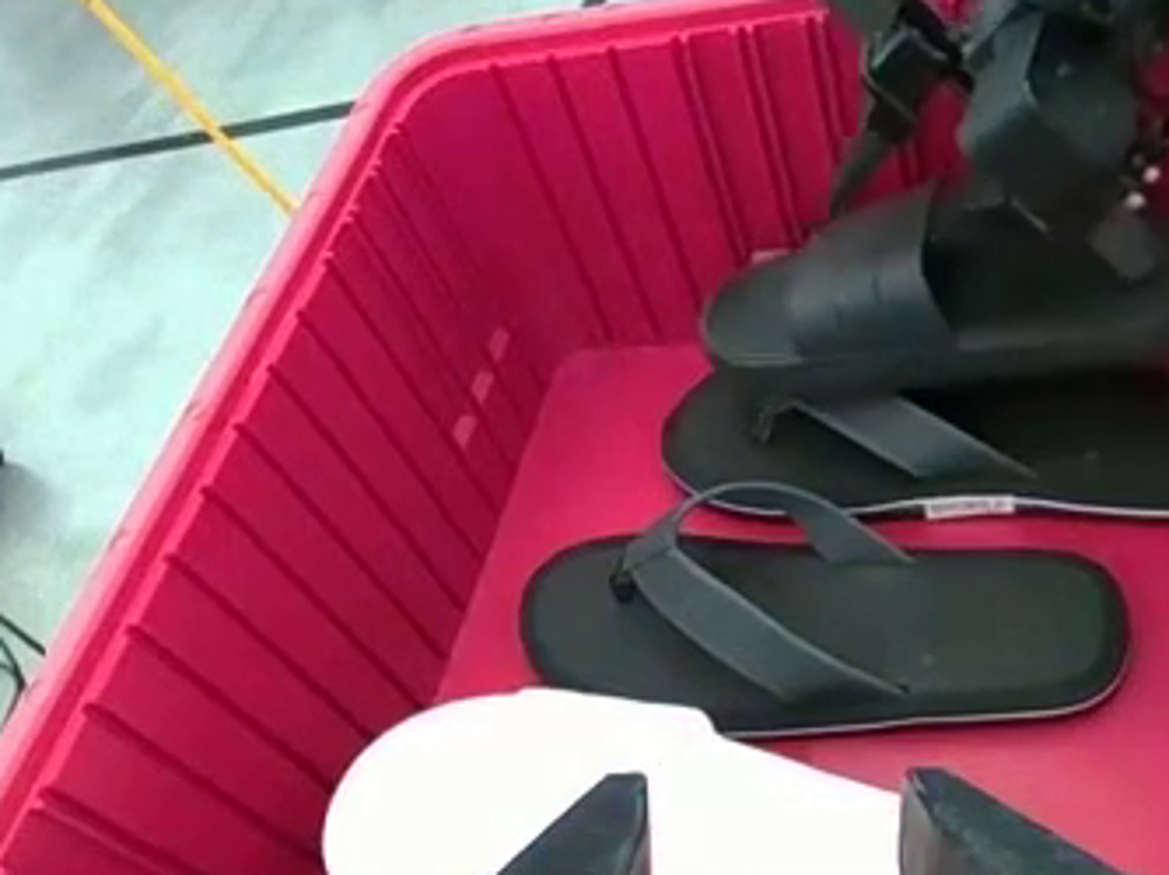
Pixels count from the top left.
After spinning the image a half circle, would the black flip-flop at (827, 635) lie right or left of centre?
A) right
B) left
B

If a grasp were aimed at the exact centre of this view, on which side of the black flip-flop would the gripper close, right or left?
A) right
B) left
B

